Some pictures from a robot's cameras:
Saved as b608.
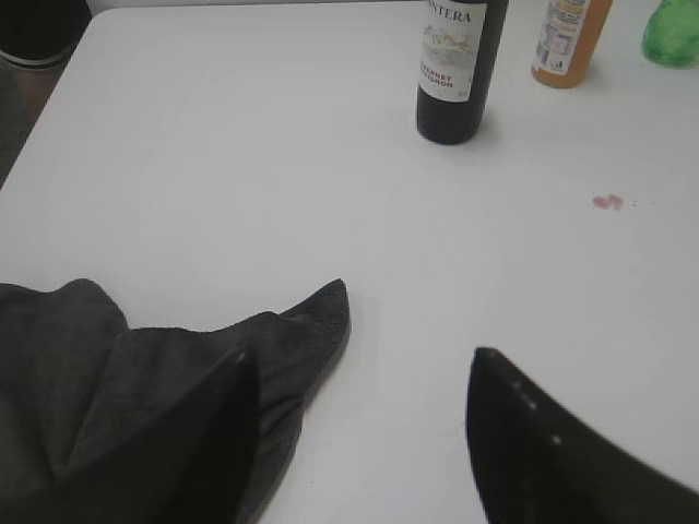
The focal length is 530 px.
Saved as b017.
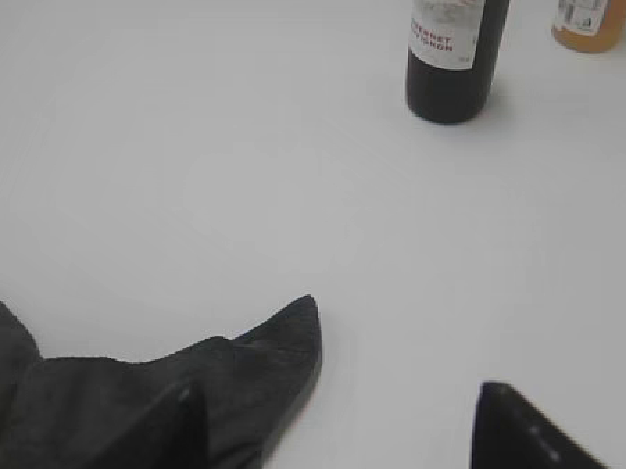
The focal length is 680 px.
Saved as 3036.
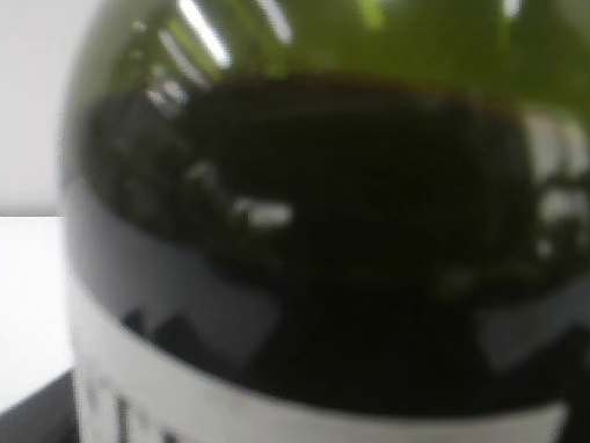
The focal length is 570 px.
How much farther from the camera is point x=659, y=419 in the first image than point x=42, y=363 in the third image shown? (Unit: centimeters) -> 10.4
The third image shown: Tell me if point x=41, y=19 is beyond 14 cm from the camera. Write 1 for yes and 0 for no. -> 1
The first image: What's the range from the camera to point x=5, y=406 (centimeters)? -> 28.9
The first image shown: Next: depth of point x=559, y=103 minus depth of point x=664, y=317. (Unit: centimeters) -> 14.5
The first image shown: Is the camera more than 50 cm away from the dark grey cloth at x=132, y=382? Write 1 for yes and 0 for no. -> 0
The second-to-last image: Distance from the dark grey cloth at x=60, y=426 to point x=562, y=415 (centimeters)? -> 23.1
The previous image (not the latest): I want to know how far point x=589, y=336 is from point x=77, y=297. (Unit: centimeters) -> 27.6
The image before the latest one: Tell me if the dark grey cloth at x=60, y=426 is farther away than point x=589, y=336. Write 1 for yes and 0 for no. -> 0
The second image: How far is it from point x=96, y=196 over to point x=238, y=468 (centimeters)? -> 21.0
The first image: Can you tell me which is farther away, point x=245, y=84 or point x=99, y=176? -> point x=245, y=84
